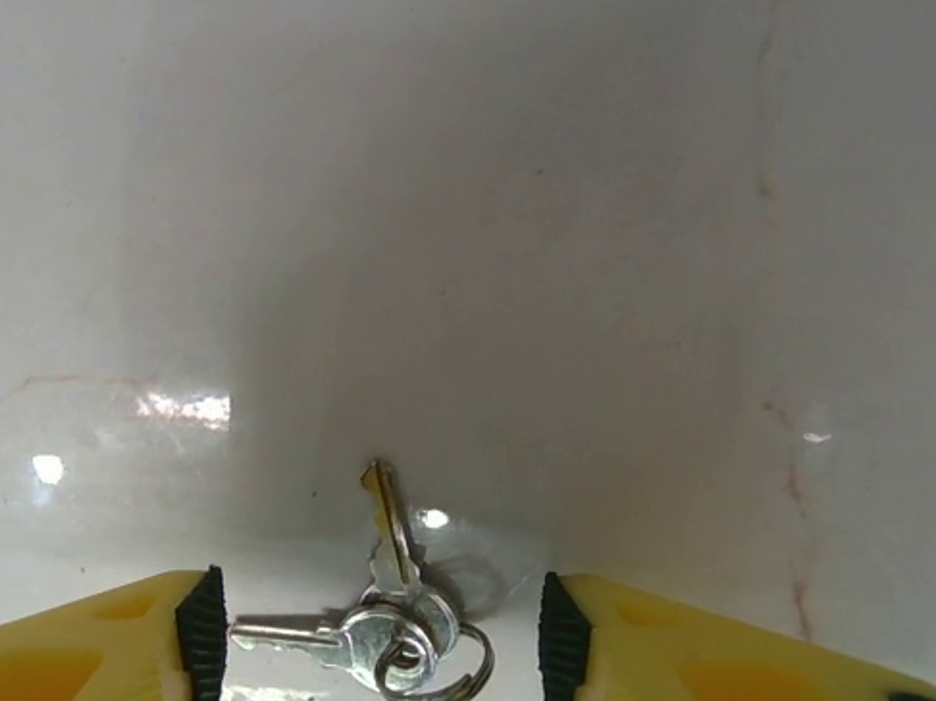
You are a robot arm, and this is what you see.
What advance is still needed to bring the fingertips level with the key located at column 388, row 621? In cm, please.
0.6 centimetres
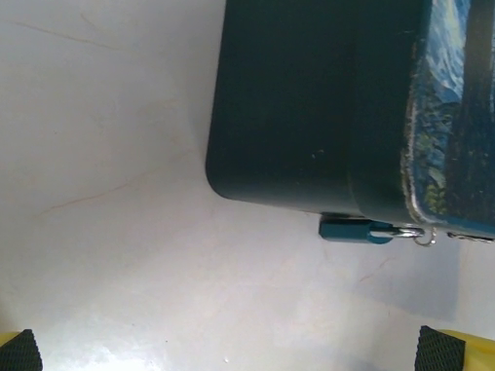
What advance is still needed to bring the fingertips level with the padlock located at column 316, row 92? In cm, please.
3.4 centimetres
